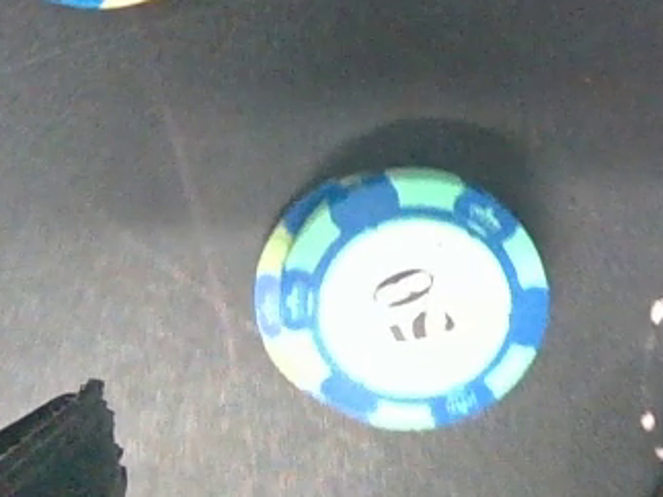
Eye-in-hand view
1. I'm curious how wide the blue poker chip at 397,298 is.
4.3 centimetres
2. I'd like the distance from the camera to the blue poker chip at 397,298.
11.7 centimetres
